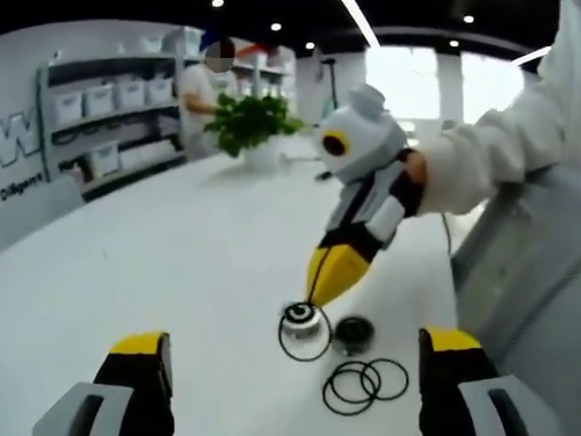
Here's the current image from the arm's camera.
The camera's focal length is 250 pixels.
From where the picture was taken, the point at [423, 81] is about three hundred sixty-three centimetres away.
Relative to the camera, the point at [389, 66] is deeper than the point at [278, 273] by three hundred forty-nine centimetres.
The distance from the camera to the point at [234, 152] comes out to eighty-five centimetres.
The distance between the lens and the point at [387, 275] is thirty centimetres.
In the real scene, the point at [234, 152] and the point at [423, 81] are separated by four hundred fifty-four centimetres, point to point.
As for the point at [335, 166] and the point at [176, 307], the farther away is the point at [176, 307].
